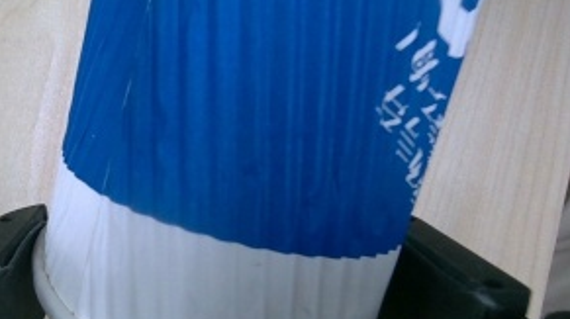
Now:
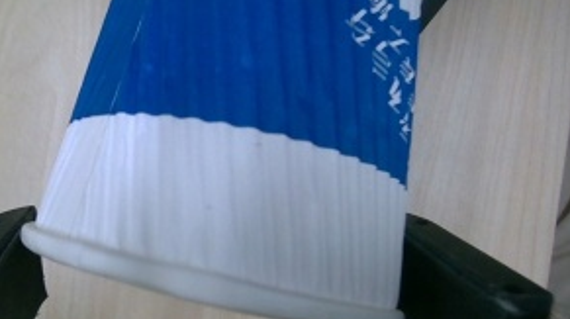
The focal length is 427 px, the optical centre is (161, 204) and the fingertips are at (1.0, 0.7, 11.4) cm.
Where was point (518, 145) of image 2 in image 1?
[530, 129]
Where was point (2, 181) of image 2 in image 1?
out of view
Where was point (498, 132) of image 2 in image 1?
[512, 114]
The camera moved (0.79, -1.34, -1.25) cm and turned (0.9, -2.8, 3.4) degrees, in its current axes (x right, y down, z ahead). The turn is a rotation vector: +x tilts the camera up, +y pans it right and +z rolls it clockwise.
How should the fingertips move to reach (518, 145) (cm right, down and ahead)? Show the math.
In image 1: (530, 129)
Lens distortion: small
Without the rotation = (530, 129) rotated by (-0.9, 2.8, -3.4) degrees = (562, 109)
Parallax in x = 562 - 518 = 44 px
Pixels from centre = 562 - 161 = 401 px
Depth = (focal length * move right - pixels from centre * move ahead) / parallax = (427 * 0.79 - 401 * (-1.25)) / 44 = (337.33 - (-501.25)) / 44 = 838.58 / 44 = 19.1 cm
Right of the camera: about 16.2 cm
Down from the camera: about -2.6 cm
From the fingertips = (right, down, depth) - fingertips = (16.2, -2.6, 19.1) - (1.0, 0.7, 11.4) = (15.2, -3.3, 7.7) cm
Would closing now pinch that exact spot? no
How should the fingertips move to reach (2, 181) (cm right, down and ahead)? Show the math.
In image 1: out of view, so can't triangulate
Depth: about 19.9 cm
Right of the camera = (x - centre x) * depth / focal length = (2 - 161) * 19.9 / 427 = -7.4 cm
Down from the camera = (y - centre y) * depth / focal length = (181 - 204) * 19.9 / 427 = -1.1 cm
From the fingertips = (right, down, depth) - fingertips = (-7.4, -1.1, 19.9) - (1.0, 0.7, 11.4) = (-8.4, -1.8, 8.5) cm
Would closing now pinch that exact spot? no
